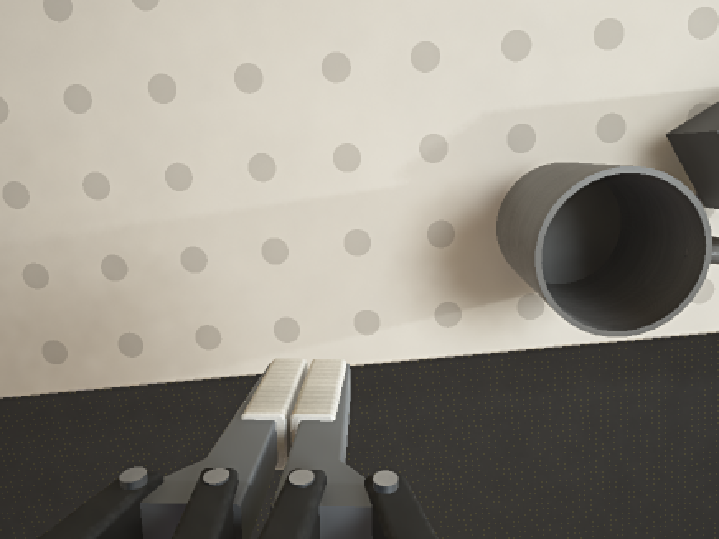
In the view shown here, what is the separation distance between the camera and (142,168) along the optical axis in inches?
14.07

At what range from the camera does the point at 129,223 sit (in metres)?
0.366

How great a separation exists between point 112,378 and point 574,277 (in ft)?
1.109

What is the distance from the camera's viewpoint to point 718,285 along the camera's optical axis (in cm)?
34.7

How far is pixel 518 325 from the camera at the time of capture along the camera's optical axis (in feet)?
1.191

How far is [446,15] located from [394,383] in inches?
36.95

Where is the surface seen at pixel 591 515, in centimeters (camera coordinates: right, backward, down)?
(54.0, -120.4, 57.0)

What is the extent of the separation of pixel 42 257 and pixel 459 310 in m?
0.295

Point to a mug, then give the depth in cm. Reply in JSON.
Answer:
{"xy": [609, 244], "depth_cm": 34.2}

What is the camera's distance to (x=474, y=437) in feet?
3.874

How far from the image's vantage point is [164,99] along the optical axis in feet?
1.136

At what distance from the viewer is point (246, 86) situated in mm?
341

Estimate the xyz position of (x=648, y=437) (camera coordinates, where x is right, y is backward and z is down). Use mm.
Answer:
(650, -1152, 377)

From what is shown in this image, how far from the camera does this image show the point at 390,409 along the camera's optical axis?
118.0 cm
